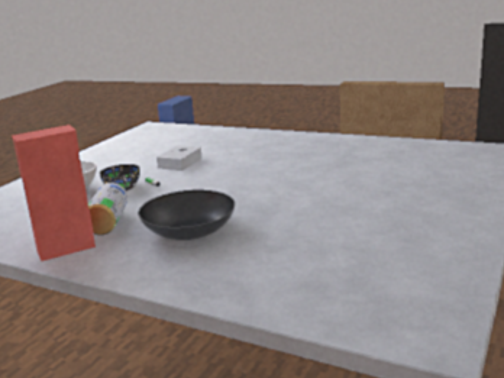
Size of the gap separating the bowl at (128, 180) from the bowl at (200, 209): 7 inches
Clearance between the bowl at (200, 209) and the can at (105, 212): 2 inches
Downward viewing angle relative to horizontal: 21 deg
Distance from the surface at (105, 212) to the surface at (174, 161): 15 inches
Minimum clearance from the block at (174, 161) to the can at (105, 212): 10 inches
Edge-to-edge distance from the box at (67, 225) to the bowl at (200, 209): 3 inches
